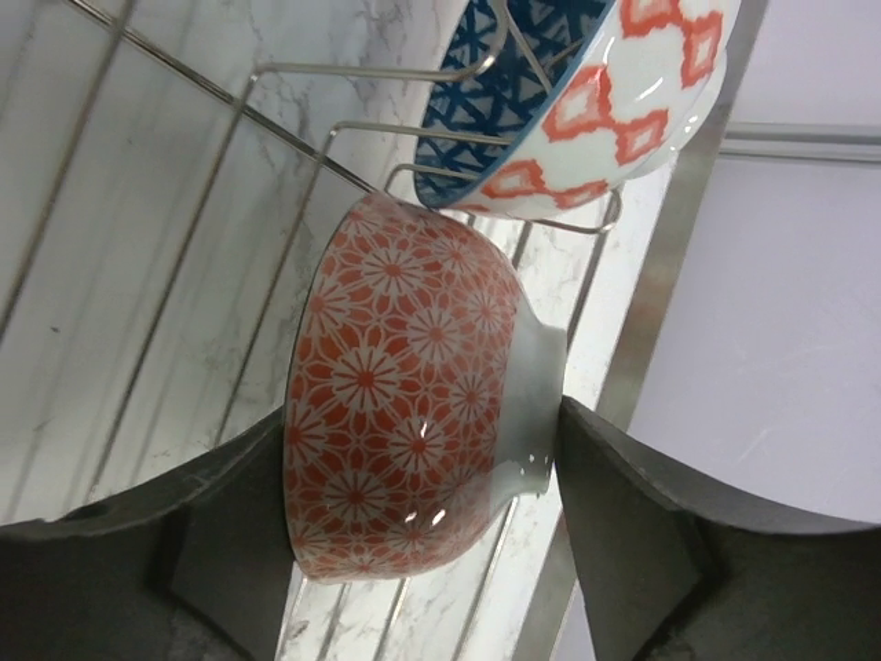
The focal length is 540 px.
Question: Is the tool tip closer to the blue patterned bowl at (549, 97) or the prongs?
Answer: The blue patterned bowl

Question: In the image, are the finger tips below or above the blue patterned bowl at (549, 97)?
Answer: Below

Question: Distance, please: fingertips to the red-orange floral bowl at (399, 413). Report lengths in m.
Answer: Around 0.044m

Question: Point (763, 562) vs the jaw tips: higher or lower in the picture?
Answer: Lower

